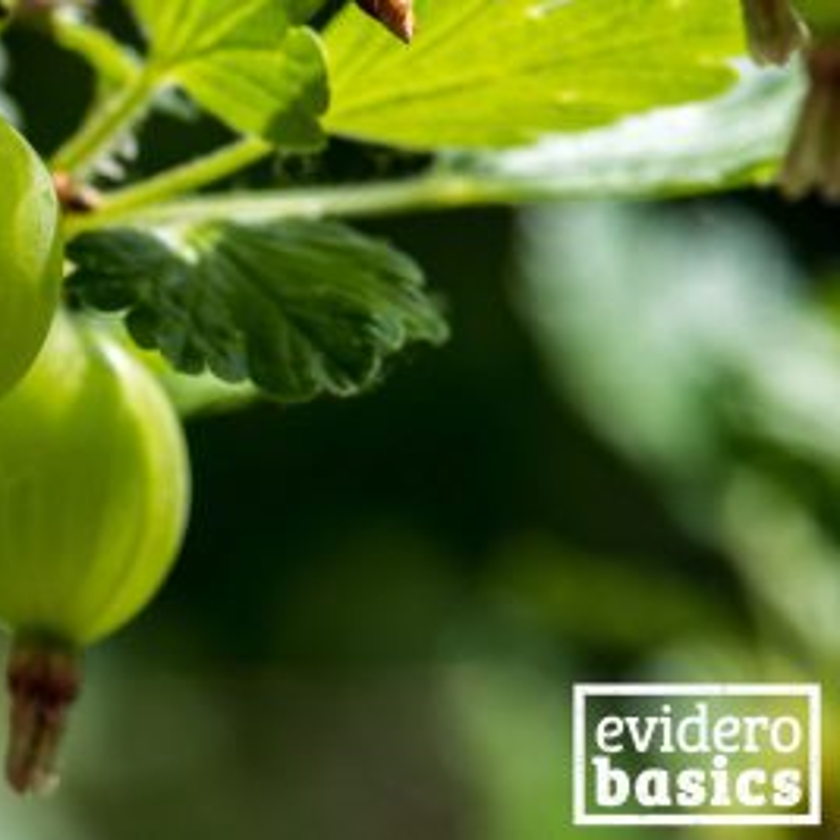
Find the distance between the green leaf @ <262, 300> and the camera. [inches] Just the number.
10.2
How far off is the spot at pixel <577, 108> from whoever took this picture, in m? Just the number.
0.264
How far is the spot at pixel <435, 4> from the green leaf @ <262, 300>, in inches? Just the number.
0.8
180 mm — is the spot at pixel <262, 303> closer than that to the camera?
no
